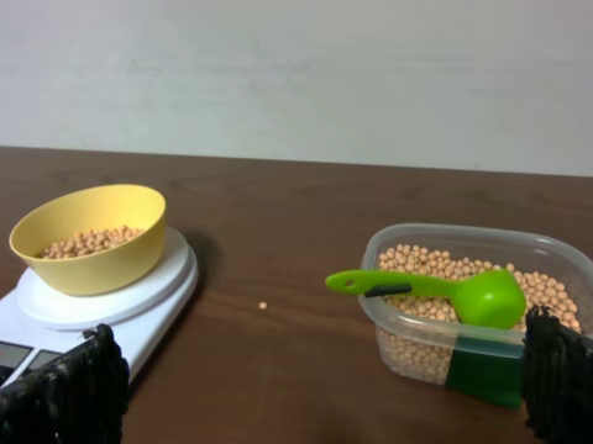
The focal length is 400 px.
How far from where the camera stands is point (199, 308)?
36.0 centimetres

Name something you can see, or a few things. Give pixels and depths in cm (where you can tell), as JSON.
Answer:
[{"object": "green scoop", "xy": [483, 296], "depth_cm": 25.1}, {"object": "yellow bowl", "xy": [94, 258], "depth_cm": 29.3}, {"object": "clear tub", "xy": [381, 332]}]

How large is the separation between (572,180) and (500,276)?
0.386 metres

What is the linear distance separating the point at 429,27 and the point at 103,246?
45.7cm

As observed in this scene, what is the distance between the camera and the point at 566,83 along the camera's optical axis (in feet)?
1.617

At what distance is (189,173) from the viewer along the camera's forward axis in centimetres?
61.8

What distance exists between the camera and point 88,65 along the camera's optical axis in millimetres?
642

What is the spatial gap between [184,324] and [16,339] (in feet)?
0.401

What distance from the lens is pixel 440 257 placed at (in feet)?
1.031

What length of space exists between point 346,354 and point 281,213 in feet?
0.752

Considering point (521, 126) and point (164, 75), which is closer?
point (521, 126)

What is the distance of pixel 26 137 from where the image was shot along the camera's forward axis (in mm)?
743

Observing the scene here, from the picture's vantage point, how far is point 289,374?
0.295 metres

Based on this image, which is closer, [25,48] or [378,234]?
[378,234]

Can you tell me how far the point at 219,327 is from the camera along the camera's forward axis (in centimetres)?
34.0

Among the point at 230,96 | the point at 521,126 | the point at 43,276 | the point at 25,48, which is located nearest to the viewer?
the point at 43,276

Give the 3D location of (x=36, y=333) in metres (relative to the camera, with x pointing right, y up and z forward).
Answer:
(-0.199, -0.086, 0.313)

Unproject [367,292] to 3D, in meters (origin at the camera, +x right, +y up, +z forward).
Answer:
(0.044, -0.043, 0.243)
